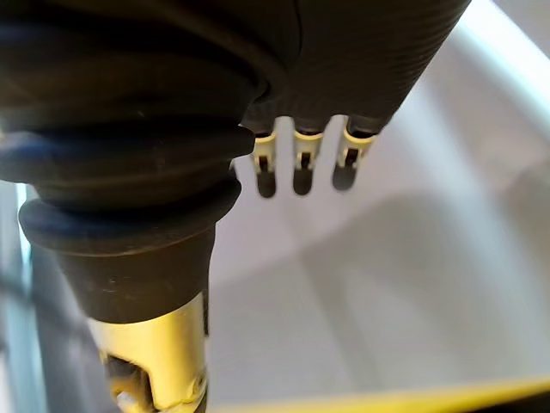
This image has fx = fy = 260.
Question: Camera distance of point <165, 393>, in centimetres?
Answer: Close to 8.1 centimetres.

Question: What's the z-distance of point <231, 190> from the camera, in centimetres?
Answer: Approximately 6.4 centimetres.

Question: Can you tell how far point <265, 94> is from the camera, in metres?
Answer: I'd estimate 0.071 metres.

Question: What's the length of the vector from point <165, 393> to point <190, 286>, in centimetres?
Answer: About 4.1 centimetres.

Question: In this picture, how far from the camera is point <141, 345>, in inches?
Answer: 2.7 inches from the camera.

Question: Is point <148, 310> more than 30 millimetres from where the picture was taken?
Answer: yes

